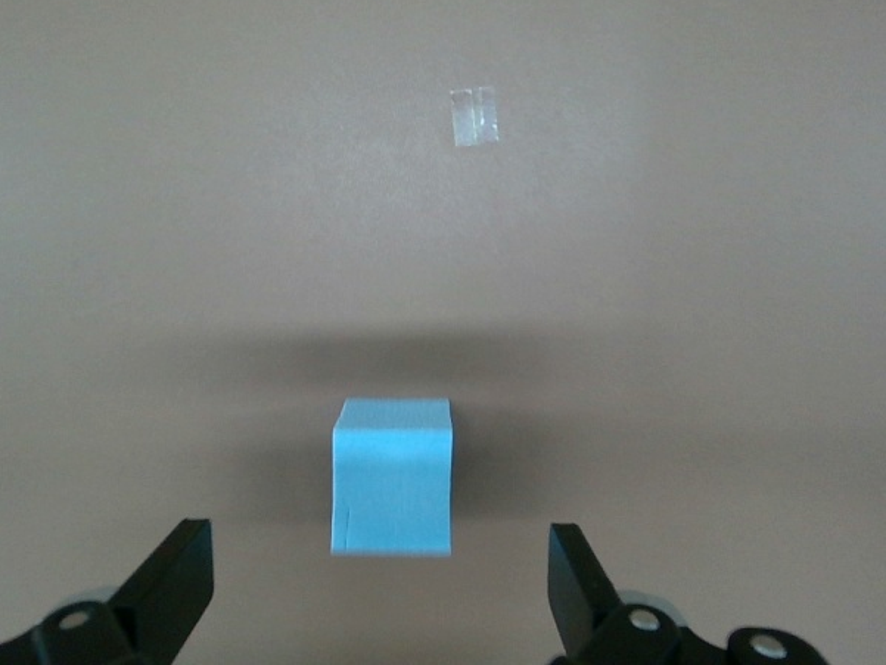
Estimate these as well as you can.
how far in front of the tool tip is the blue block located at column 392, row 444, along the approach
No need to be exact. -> Around 11 cm.
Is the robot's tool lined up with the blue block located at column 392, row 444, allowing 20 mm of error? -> Yes.
